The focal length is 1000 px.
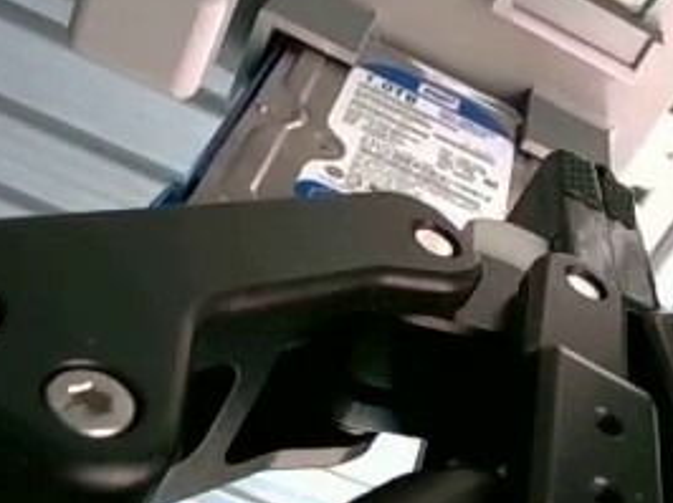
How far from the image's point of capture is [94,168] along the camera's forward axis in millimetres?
424

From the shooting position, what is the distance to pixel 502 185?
12.26 inches

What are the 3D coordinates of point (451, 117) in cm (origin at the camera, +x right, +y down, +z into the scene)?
(3.8, -4.4, 33.1)

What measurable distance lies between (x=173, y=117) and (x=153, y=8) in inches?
7.27

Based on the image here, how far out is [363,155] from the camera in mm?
292

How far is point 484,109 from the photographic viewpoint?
0.346m

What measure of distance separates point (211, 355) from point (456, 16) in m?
0.277

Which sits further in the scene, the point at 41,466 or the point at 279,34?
the point at 279,34

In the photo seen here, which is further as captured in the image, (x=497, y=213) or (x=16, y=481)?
(x=497, y=213)

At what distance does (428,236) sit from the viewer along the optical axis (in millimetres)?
117

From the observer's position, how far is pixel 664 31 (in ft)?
1.101

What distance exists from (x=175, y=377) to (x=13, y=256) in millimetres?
17

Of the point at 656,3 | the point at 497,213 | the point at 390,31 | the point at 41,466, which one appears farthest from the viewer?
the point at 390,31

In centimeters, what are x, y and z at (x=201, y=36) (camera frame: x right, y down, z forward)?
(-2.8, -4.6, 22.3)

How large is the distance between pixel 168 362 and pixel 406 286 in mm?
33

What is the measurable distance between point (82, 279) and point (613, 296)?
0.067 metres

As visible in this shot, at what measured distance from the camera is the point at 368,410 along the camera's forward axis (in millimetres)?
115

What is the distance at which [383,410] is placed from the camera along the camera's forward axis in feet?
0.378

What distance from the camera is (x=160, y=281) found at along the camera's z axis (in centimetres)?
9.0

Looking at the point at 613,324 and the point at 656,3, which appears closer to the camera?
the point at 613,324

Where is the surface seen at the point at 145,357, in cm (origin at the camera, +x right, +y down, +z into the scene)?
(-1.4, 0.8, 8.1)

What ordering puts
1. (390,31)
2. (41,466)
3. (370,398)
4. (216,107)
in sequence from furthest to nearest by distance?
(216,107) → (390,31) → (370,398) → (41,466)
